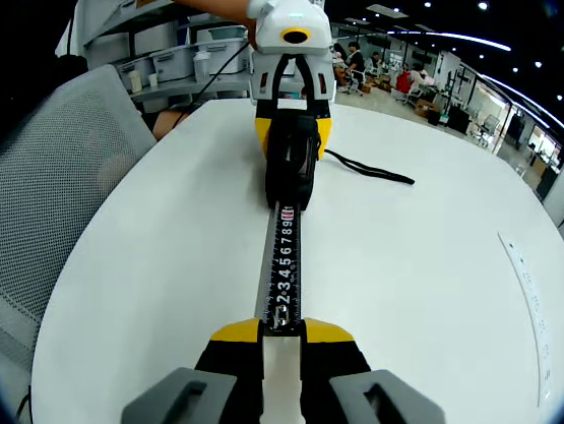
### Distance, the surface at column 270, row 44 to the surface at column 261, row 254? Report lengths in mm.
212 millimetres

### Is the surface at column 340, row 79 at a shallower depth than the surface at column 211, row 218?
nope

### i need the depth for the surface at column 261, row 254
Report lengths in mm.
176 millimetres

